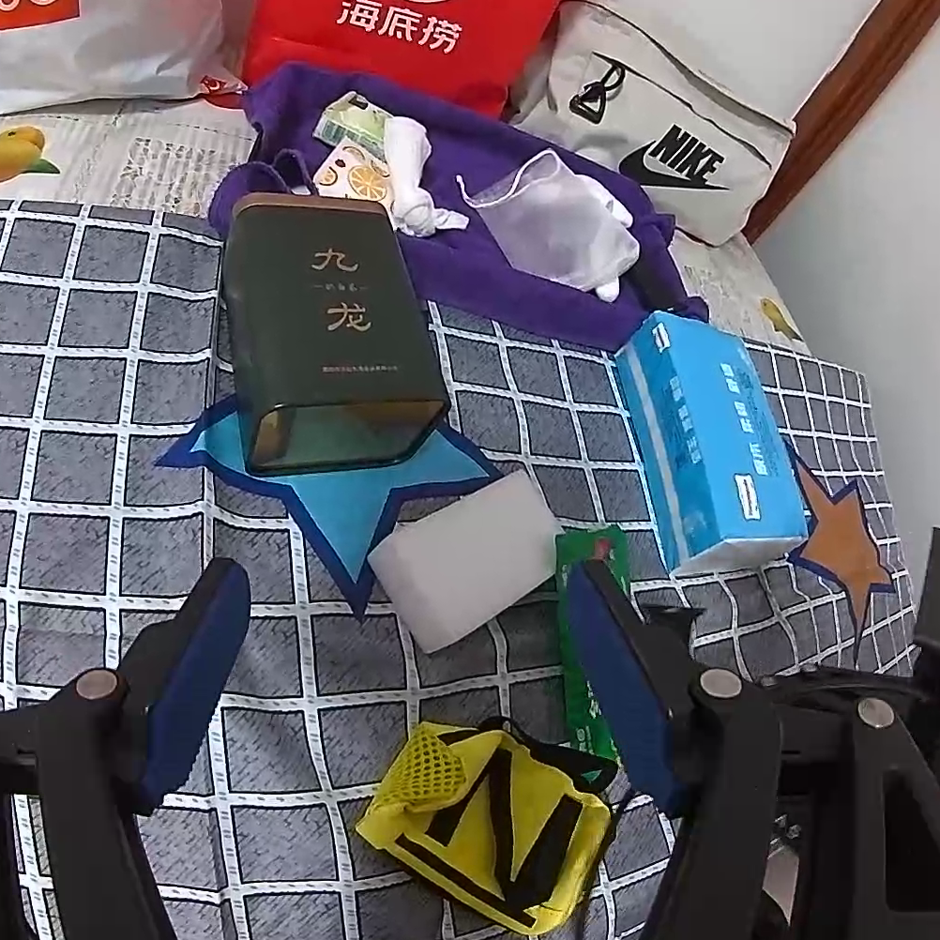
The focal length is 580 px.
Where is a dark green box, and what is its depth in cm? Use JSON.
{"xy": [336, 364], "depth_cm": 22.0}
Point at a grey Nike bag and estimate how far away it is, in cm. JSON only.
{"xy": [613, 84], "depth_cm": 42.4}
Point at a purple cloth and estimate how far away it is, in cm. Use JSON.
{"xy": [462, 270], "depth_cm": 32.5}
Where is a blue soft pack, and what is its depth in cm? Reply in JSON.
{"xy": [727, 499], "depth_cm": 27.5}
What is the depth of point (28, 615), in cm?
17.9
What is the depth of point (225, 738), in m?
0.179
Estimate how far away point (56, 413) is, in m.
0.227
